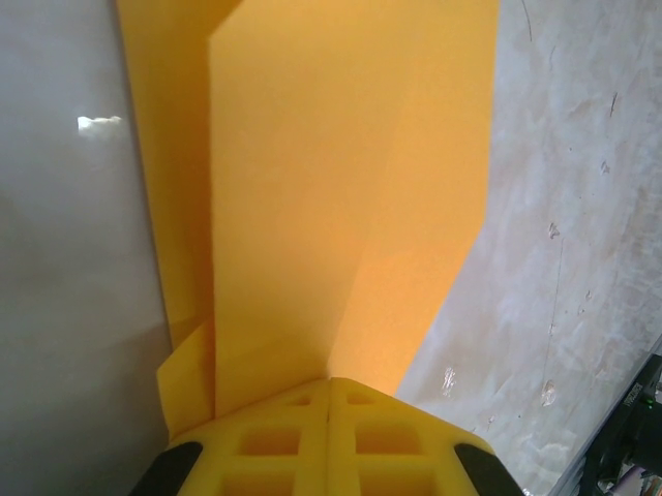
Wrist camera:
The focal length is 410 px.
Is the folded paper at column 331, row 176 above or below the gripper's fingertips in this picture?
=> above
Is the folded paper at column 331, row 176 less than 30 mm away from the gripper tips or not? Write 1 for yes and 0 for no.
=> 0
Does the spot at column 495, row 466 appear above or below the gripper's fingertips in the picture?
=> below
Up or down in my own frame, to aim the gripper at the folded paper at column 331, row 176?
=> up
